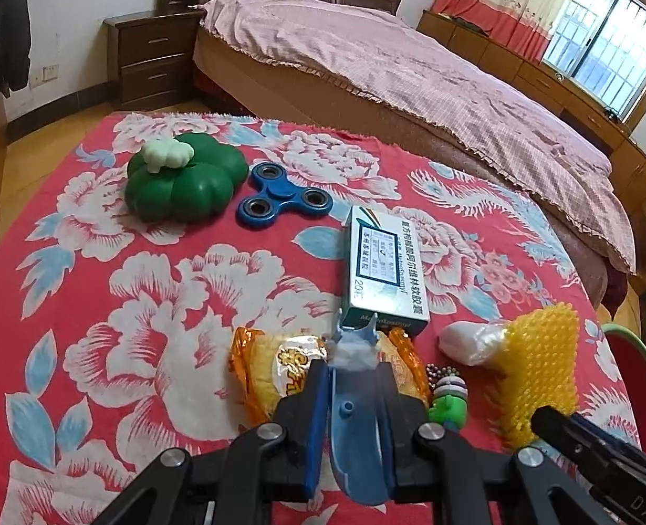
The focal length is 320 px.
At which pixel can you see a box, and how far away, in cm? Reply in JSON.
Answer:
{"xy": [386, 271], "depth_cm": 19.1}

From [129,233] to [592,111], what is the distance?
3201 mm

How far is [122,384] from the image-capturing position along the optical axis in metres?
0.130

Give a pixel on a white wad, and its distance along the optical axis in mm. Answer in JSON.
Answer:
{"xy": [470, 345], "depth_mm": 157}

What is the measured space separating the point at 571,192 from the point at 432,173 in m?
0.548

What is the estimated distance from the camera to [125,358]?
13.9cm

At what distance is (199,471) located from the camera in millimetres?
65

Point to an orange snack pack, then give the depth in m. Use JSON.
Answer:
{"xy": [281, 371], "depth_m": 0.132}

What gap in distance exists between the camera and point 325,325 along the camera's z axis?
181 mm

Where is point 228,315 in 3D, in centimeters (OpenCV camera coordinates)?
(-5.2, 2.8, 17.0)

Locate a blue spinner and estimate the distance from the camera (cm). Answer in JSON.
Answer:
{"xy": [283, 203], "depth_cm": 23.1}

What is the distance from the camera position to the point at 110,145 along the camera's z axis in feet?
0.818

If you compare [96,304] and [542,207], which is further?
[542,207]

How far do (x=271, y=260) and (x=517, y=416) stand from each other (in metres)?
0.178

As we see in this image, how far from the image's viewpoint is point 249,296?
0.181 metres

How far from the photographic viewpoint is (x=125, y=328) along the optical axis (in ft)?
0.489

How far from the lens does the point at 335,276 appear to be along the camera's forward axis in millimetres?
206

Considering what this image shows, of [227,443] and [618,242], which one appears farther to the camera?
[618,242]

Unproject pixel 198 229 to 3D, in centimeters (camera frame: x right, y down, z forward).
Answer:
(-8.4, -2.3, 20.5)

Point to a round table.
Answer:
(71, 308)

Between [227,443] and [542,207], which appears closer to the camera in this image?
[227,443]

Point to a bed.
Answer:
[412,66]

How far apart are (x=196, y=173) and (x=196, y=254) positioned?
2.19 inches
